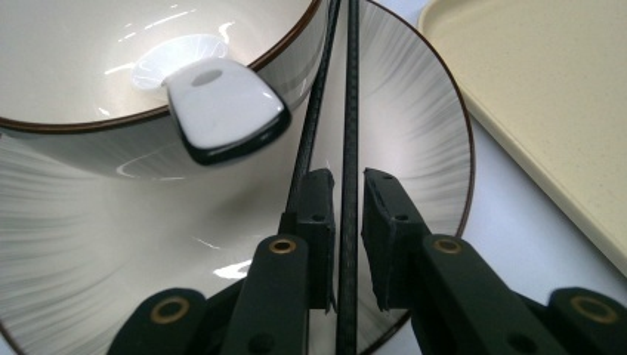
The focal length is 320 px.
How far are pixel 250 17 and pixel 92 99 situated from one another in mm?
73

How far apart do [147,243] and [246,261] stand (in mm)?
41

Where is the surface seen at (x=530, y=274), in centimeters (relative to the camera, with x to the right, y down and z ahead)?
(8.1, 3.6, 11.8)

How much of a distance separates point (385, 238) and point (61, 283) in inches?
4.53

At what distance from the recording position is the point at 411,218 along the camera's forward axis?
2.88 inches

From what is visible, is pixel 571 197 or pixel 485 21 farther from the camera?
pixel 485 21

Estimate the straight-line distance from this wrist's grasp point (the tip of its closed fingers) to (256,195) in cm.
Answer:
4.0

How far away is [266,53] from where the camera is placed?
79 millimetres

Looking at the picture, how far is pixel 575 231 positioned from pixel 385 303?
0.10m

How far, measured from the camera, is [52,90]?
0.11m

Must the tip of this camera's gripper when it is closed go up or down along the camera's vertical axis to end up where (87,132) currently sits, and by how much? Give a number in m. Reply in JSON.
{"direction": "up", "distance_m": 0.017}

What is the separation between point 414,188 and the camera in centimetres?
12.3

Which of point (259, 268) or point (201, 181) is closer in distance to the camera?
point (259, 268)

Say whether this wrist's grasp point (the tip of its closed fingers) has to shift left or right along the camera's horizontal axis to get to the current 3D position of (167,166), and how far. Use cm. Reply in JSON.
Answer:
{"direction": "left", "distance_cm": 5.2}

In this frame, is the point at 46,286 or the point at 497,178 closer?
the point at 46,286

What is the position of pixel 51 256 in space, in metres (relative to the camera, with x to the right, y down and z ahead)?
(-0.097, 0.030, 0.118)

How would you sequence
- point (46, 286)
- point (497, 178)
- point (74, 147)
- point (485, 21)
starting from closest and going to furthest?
1. point (74, 147)
2. point (46, 286)
3. point (497, 178)
4. point (485, 21)

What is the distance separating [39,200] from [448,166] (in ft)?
0.52

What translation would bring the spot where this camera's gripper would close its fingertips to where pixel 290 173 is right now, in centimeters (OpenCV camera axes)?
(-2.0, -0.8, 2.4)

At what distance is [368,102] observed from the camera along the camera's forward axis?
0.15 metres

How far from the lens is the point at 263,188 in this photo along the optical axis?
13.5 cm

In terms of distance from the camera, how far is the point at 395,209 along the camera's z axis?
7.7cm

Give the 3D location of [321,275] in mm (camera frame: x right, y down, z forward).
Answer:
(2, 23, 74)

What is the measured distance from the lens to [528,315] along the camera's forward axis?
0.05 m

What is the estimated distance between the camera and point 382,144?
0.14 meters

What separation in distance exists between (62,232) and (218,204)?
60 millimetres

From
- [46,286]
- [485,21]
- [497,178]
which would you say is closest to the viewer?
[46,286]
